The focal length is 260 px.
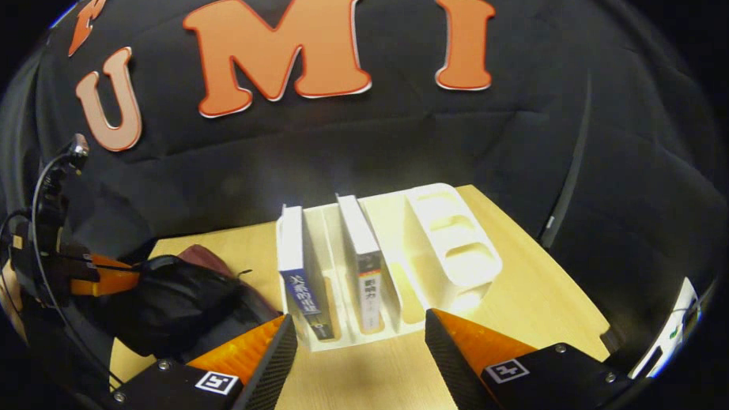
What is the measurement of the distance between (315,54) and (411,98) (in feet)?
0.769

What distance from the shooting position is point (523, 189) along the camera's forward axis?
784mm

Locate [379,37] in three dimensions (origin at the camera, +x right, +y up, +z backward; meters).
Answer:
(0.036, 0.374, -0.397)

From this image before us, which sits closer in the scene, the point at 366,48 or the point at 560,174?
the point at 366,48

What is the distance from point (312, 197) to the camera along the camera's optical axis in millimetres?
656

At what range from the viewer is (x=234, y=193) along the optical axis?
58.4 centimetres

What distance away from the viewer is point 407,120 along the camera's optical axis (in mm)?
554

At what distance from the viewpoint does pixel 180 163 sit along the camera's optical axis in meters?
0.487

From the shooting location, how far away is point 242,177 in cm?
55.9

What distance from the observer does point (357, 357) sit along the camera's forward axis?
1.176 ft

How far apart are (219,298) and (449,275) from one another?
35.6cm

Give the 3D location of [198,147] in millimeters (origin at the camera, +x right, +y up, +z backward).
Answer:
(-374, 151, -472)

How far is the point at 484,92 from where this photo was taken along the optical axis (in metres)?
0.533

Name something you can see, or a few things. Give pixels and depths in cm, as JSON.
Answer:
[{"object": "bookshelf", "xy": [387, 328], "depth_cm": 40.9}, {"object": "blue-spined book", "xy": [304, 283], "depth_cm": 30.0}, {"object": "open schoolbag", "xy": [181, 303], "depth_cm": 26.6}]

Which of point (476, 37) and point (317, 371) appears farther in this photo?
point (476, 37)

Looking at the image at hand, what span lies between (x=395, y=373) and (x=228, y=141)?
0.611m

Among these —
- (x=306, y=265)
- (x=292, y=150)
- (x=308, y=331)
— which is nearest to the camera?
(x=306, y=265)

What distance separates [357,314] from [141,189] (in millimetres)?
631
